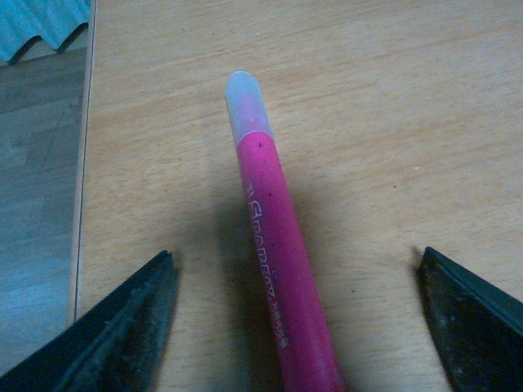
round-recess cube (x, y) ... round-recess cube not found
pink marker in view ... yes
